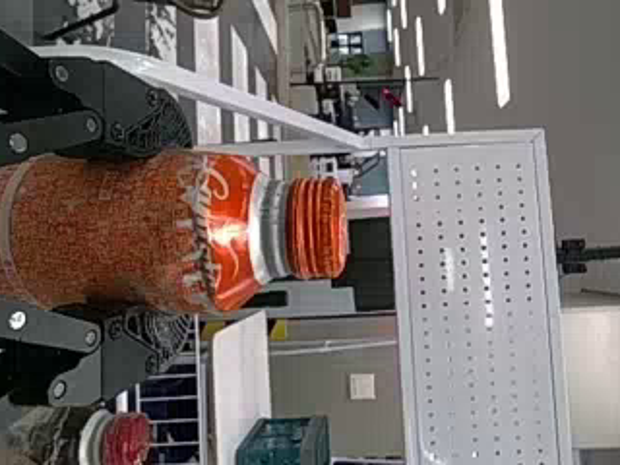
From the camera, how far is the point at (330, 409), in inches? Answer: Estimated at 83.0in.
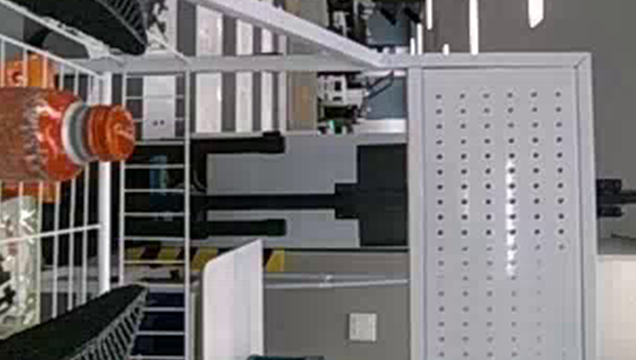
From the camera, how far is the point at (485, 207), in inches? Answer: Estimated at 18.8in.
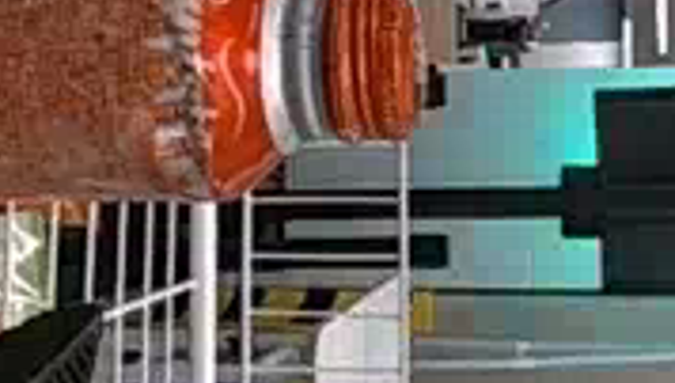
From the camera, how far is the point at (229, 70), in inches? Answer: Estimated at 6.7in.
